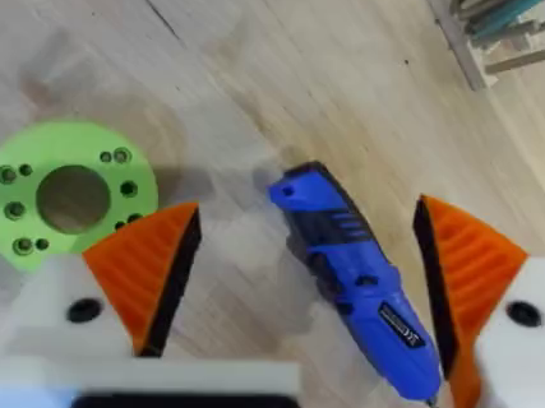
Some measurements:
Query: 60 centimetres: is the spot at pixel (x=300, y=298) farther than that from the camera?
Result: no
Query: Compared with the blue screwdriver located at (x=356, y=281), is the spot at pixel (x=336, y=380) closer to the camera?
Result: no
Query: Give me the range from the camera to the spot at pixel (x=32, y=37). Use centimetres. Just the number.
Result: 26.2
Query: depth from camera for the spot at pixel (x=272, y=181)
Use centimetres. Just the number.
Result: 32.6
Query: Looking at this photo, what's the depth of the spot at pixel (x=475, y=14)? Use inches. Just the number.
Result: 13.9
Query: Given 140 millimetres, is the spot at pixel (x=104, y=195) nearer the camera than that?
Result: no
